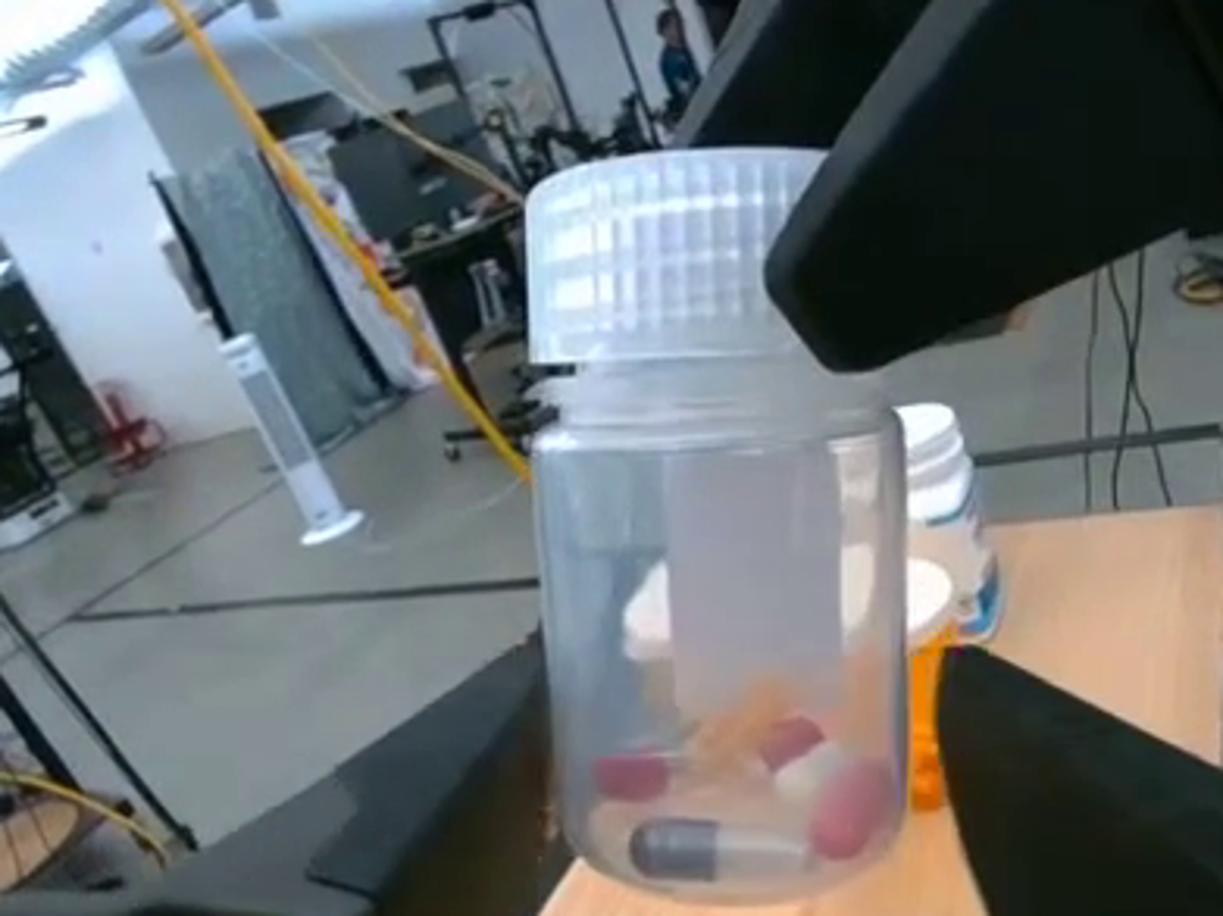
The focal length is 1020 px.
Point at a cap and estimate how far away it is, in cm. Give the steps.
Location: (655, 223)
Endpoints: (671, 150), (679, 356)
Size in the image = √((679 − 671)² + (356 − 150)²) = 206 px
True size ≈ 1.6 cm
Depth = focal length × true size ÷ size in the image = 1020 × 1.6 ÷ 206 = 7.9 cm
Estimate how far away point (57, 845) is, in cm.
237.6
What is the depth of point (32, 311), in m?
4.99
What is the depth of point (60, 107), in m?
4.76
